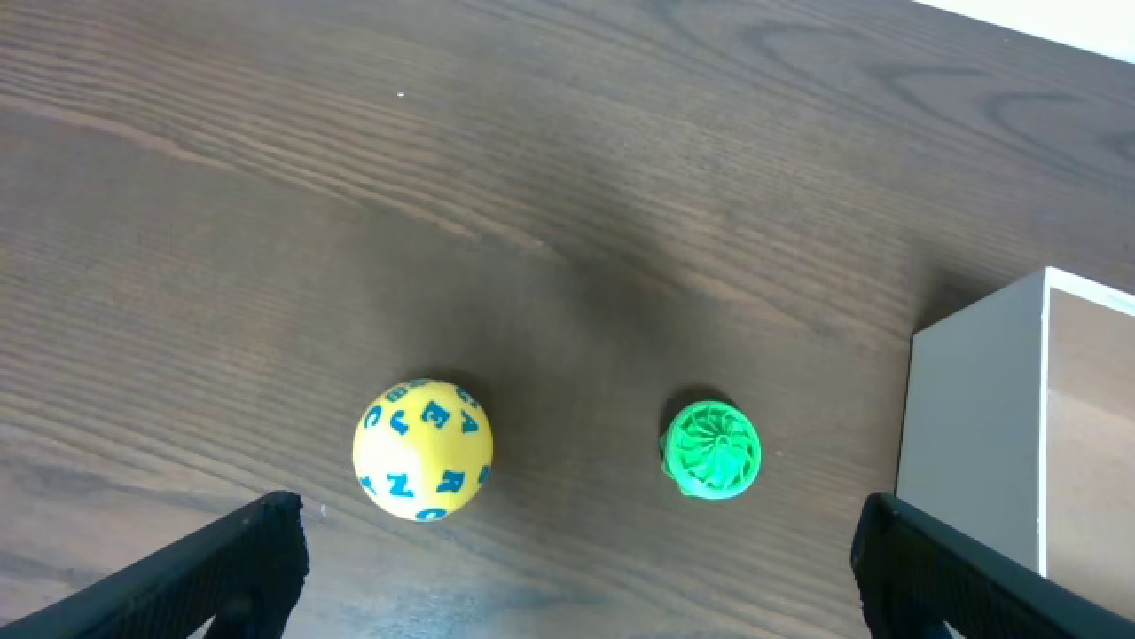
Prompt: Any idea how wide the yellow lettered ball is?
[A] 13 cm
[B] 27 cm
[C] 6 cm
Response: [C]

